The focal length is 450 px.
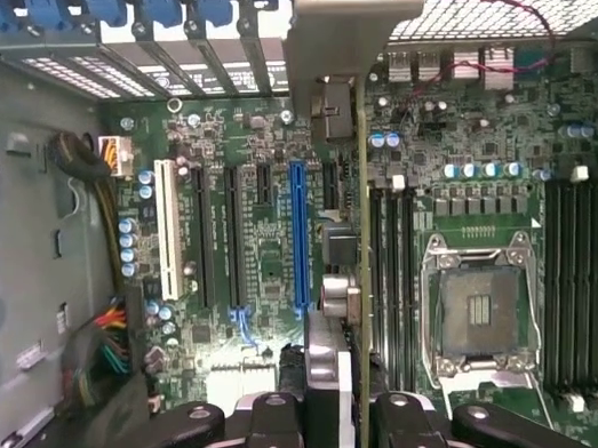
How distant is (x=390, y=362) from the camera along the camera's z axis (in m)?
0.292

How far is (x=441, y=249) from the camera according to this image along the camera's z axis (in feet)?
0.948

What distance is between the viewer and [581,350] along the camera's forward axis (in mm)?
293

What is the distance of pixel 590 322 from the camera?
0.291 meters

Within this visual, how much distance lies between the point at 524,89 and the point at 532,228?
0.089 m

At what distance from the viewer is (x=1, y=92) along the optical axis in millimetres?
190

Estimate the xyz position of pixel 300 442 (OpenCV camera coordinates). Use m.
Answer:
(0.000, 0.043, 0.088)

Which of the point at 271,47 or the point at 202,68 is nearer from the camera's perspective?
the point at 271,47

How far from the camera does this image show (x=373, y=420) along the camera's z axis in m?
0.109

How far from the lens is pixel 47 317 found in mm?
219

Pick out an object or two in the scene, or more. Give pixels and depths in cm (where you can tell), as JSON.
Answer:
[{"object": "gpu", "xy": [335, 61]}, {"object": "motherboard", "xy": [262, 244], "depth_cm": 28.9}, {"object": "empty processor socket", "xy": [480, 312], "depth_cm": 29.2}]

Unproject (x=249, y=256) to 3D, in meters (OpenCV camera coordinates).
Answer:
(-0.031, 0.021, 0.290)

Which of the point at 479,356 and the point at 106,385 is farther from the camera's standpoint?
the point at 479,356

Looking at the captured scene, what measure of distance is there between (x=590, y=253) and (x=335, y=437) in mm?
257

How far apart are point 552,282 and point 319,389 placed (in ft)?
0.782

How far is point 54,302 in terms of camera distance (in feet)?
0.739

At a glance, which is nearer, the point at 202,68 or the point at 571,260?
the point at 202,68

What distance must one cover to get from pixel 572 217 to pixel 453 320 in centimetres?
10.1
